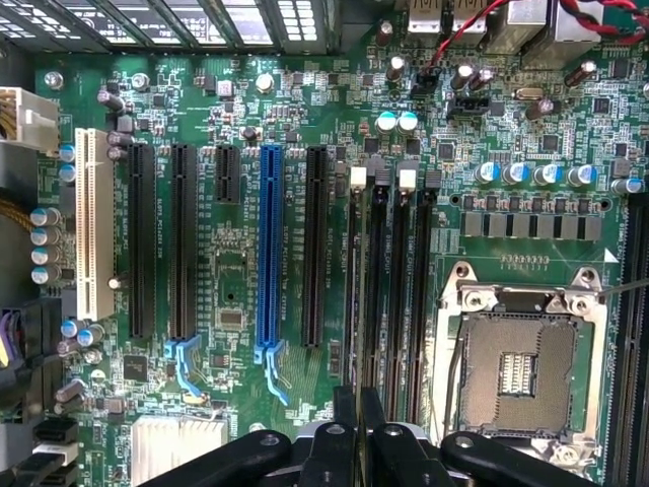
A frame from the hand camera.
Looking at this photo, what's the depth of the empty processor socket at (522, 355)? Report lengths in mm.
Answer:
185 millimeters.
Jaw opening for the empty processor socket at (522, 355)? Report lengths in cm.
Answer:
4.9 centimeters.
